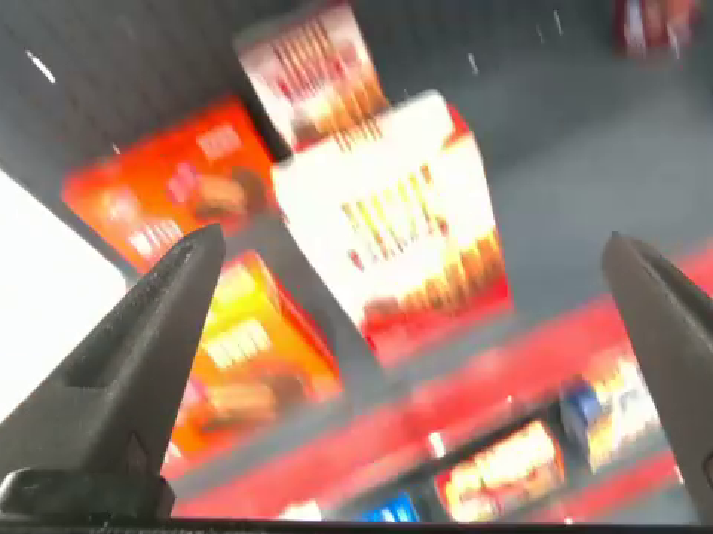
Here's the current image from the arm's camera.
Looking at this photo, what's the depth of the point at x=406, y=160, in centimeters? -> Maybe 20.9 centimeters.
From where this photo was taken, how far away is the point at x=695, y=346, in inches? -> Approximately 3.2 inches.
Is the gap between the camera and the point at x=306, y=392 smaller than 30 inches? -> Yes.
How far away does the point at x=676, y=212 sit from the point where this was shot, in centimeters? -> The camera is 31.6 centimeters from the point at x=676, y=212.
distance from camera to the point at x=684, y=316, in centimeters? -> About 8.4 centimeters.
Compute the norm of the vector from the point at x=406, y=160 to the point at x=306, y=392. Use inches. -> I get 6.4 inches.
